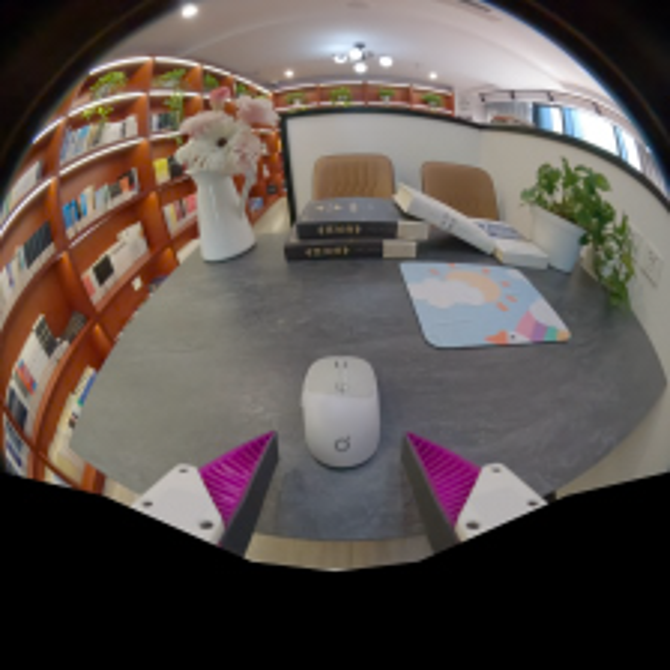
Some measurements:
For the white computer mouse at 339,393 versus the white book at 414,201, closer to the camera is the white computer mouse.
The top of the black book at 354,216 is 69 mm above the table.
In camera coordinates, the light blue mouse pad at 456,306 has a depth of 330 mm.
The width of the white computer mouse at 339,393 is 55 mm.
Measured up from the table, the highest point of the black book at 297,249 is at 31 mm.
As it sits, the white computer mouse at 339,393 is 38 mm tall.
